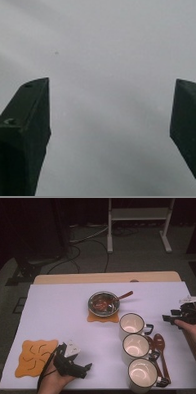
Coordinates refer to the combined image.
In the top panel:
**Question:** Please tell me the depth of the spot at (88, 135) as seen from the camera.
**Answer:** 6.6 in.

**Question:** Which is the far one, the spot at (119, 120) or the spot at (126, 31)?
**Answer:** The spot at (126, 31).

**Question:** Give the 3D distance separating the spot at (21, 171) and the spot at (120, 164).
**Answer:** 3.7 in.

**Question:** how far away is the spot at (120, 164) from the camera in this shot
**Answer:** 6.2 in.

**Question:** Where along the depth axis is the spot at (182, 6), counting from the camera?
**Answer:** 8.2 in.

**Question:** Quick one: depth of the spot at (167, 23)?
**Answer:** 7.9 in.

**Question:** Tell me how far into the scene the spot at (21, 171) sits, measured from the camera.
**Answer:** 2.8 in.

